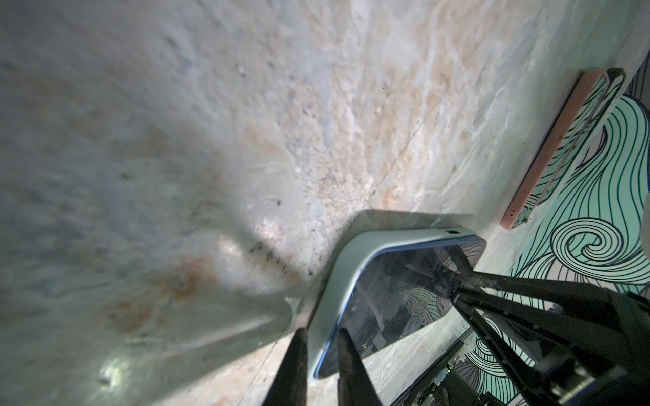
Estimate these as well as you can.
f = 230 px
dist the pale phone case at pixel (415, 236) to the spot at pixel (395, 260): 19 mm
less depth (the pale phone case at pixel (415, 236) vs the spot at pixel (364, 105)): the spot at pixel (364, 105)
camera proximity the spot at pixel (395, 260) vs the spot at pixel (463, 176): the spot at pixel (395, 260)
the spot at pixel (324, 152) camera range: 69 mm
the spot at pixel (480, 379) distance to camera: 651 mm
the spot at pixel (416, 103) distance to camera: 85 mm
